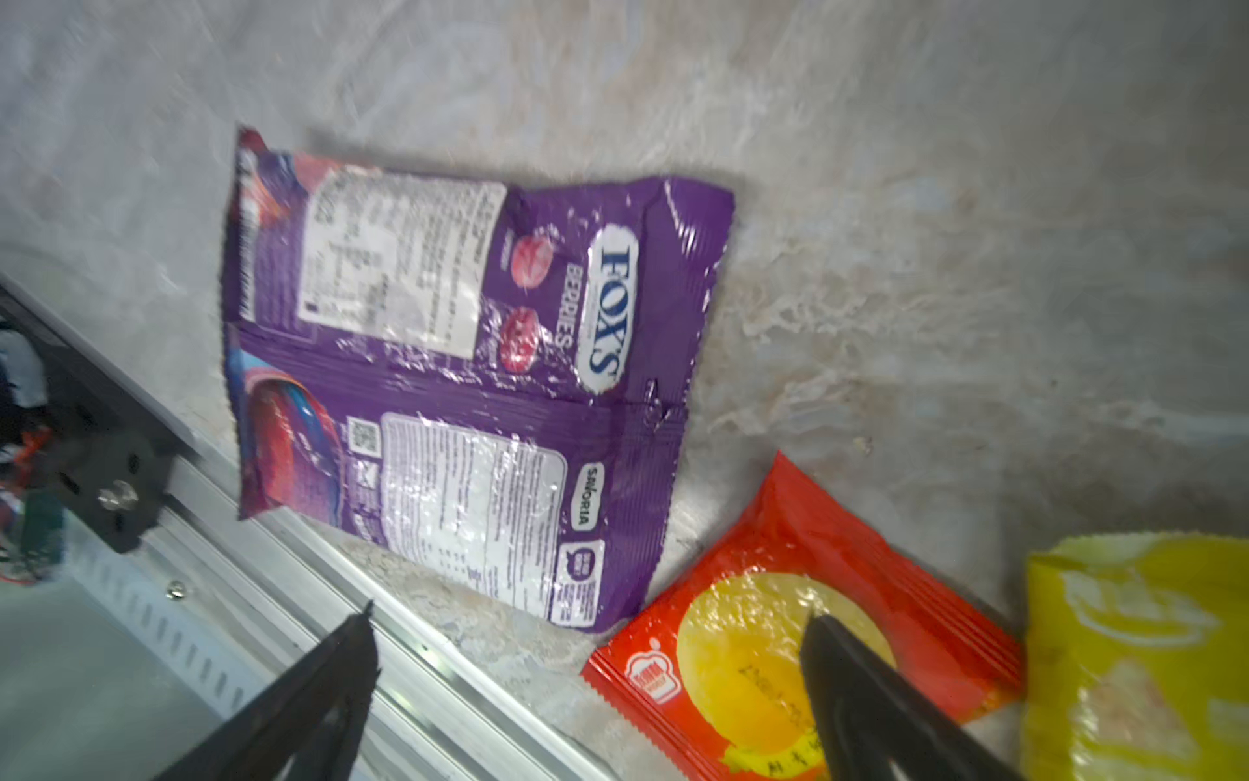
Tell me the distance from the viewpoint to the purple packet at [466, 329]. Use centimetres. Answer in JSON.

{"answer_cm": 12.8}

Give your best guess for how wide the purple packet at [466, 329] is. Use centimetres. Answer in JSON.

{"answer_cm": 15.7}

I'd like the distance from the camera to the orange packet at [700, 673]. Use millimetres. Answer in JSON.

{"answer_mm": 140}

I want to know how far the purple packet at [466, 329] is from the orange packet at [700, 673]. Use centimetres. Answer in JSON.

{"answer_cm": 12.4}

